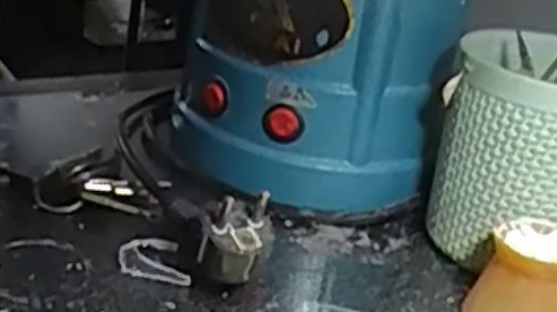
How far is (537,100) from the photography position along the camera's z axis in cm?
42.8

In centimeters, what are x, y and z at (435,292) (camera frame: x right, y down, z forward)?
(7.7, 6.8, 45.7)

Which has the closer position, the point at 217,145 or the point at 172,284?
the point at 172,284

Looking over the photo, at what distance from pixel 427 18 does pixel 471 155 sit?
0.261 feet

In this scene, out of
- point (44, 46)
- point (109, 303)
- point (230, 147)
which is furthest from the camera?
point (44, 46)

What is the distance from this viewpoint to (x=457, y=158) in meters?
0.464

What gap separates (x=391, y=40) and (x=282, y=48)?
0.056 metres

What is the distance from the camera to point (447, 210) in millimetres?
476

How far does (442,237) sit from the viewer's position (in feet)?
1.580

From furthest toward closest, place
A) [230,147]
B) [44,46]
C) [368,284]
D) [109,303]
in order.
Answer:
[44,46] > [230,147] > [368,284] > [109,303]

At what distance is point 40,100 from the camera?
636mm

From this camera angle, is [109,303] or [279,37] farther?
[279,37]

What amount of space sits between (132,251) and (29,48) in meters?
0.541

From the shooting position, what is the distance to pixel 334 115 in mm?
488

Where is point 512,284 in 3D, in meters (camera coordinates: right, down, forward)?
(0.106, 0.058, 0.421)

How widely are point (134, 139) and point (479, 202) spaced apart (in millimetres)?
235

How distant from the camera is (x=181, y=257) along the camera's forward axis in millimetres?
445

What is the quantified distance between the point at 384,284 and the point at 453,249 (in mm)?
47

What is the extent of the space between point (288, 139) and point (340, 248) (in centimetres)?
6.4

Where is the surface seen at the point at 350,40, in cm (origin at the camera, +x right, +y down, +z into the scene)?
(3.7, -5.9, 47.4)

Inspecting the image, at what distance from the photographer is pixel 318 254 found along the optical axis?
1.582 feet

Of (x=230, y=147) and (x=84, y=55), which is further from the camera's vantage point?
(x=84, y=55)

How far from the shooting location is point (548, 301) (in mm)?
416
